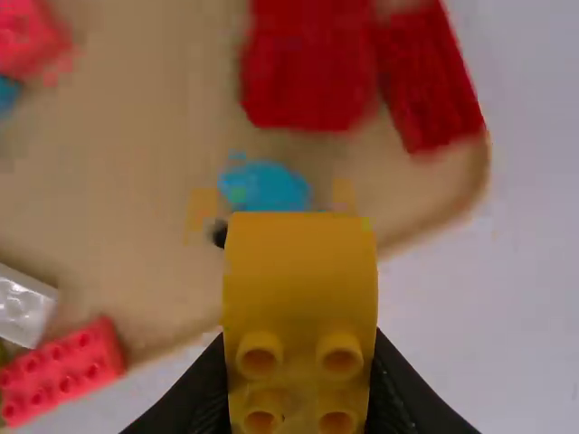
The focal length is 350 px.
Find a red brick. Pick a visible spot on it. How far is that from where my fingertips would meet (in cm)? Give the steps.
Where the fingertips would meet: pixel (299, 348), depth ≈ 9.5 cm
Red brick: pixel (69, 370), depth ≈ 17.8 cm
Forward = object depth - fingertip depth = 17.8 - 9.5 = 8.3 cm
Right of the fingertips ≈ -11.7 cm
Down from the fingertips ≈ 4.2 cm
Straight-line distance = sqrt(forward^2 + right^2 + down^2) = sqrt(8.3^2 + (-11.7)^2 + 4.2^2) = 14.9 cm
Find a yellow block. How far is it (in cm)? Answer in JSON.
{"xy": [300, 281], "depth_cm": 7.2}
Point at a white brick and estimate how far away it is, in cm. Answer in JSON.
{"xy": [20, 307], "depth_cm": 17.4}
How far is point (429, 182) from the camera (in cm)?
18.4
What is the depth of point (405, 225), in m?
0.188
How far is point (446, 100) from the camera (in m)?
0.157
